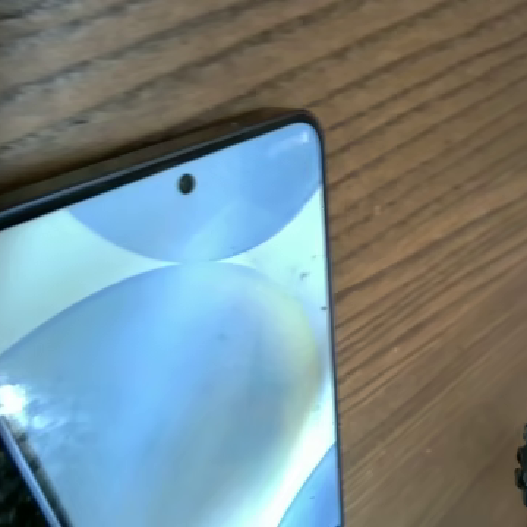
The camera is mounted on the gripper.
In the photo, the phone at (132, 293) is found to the left of the gripper.
